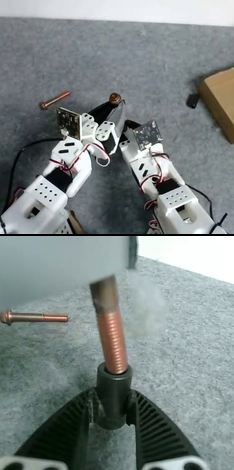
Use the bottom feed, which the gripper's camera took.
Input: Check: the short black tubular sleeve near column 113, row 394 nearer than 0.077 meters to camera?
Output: no
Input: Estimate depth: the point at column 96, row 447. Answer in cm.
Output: 16.7 centimeters
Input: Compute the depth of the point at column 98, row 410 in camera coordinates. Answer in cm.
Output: 12.0 centimeters
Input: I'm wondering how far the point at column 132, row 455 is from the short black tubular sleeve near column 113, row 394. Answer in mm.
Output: 76 millimeters
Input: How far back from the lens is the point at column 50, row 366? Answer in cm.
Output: 21.7 centimeters
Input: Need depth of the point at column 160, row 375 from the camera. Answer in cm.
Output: 22.0 centimeters
